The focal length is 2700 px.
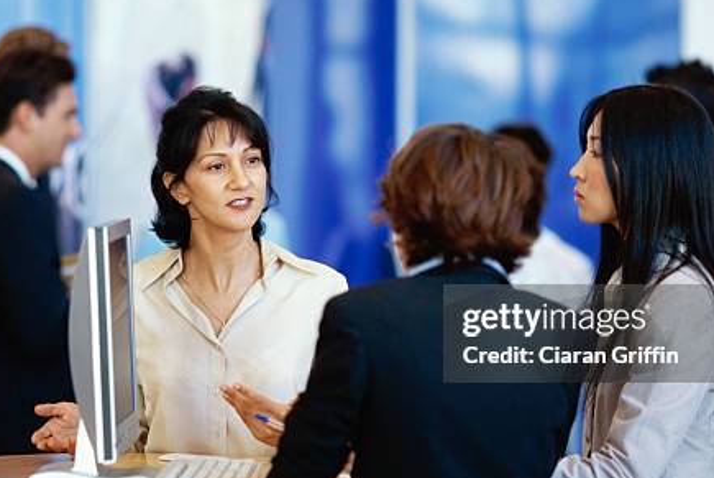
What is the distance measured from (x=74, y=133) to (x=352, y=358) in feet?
12.4

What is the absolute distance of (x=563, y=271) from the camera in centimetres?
987

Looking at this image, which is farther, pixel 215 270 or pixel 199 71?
pixel 199 71

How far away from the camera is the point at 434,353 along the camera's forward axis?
14.9ft

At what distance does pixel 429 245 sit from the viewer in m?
4.58

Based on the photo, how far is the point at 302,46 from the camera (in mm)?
12485

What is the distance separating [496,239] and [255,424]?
3.28 ft

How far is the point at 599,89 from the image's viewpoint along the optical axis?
13367 mm

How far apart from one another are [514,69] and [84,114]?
313 centimetres

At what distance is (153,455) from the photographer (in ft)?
18.5

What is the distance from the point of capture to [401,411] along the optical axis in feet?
14.8

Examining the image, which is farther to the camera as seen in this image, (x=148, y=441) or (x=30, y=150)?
(x=30, y=150)

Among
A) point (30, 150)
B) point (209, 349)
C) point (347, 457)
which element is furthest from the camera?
point (30, 150)

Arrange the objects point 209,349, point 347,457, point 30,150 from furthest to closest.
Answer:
point 30,150
point 209,349
point 347,457

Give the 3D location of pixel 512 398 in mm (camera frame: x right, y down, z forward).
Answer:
(267, 272, 4624)

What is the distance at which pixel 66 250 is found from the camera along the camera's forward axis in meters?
10.6

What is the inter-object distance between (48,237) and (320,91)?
537 centimetres

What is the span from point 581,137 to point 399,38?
7.71m

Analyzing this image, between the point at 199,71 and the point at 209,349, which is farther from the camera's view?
the point at 199,71

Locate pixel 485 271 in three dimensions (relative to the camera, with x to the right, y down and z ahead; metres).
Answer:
(0.22, 0.06, 4.58)

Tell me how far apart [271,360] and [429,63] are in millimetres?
7715

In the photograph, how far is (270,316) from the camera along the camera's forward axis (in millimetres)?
5852

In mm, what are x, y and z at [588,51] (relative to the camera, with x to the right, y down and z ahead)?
(1151, -931, 13432)
